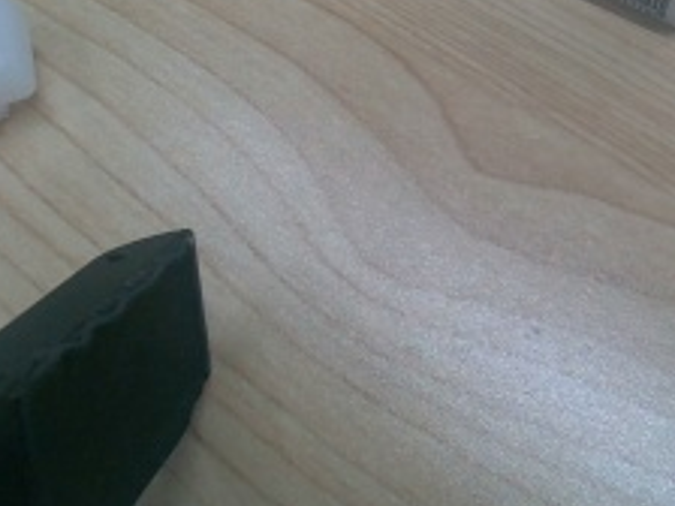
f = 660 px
- Judge whether the spot at pixel (176, 356) lies more than 3.7 centimeters away from the camera.
- yes
- what is distance of the spot at pixel (387, 167) to the camera
- approx. 11.3 centimeters
- Find the distance between the spot at pixel (414, 350) and the camera.
- approx. 9.9 centimeters
- What depth does the camera see the spot at pixel (203, 480) at?
- approx. 9.7 centimeters
- Tell me how far into the scene the spot at pixel (534, 4) sits, measured from the camera.
- approx. 12.3 centimeters
- What's the distance to the spot at pixel (125, 140) from the camera position?
- approx. 12.4 centimeters
- Report the depth value at the spot at pixel (462, 257).
- approx. 10.4 centimeters
